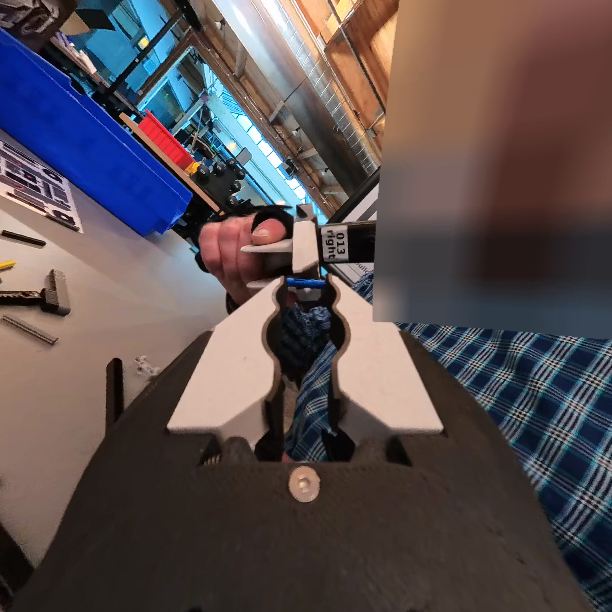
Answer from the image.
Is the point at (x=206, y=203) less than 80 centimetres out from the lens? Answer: nope
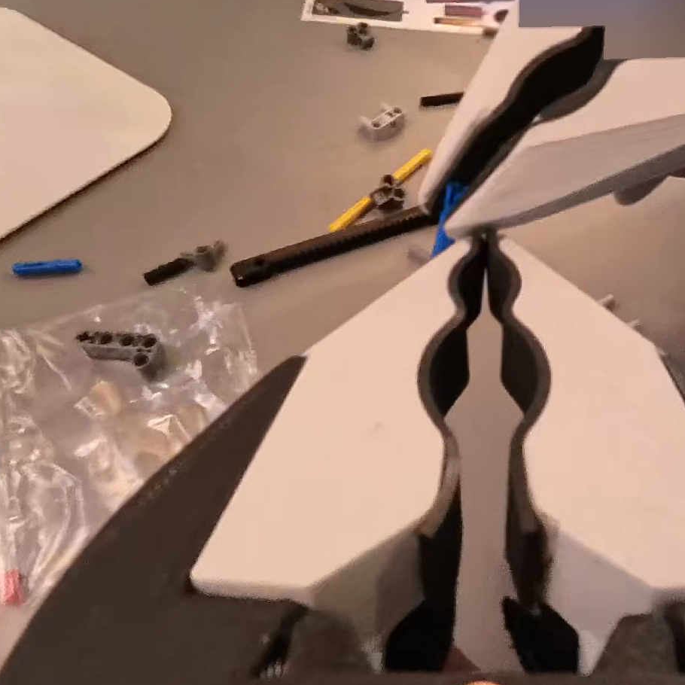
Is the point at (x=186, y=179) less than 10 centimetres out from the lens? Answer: nope
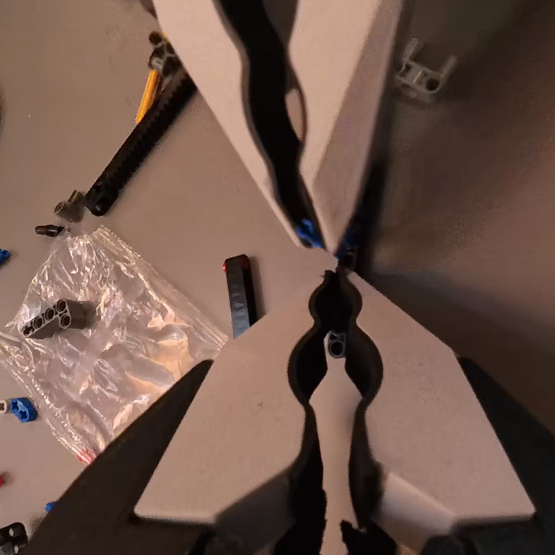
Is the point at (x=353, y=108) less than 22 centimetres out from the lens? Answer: yep
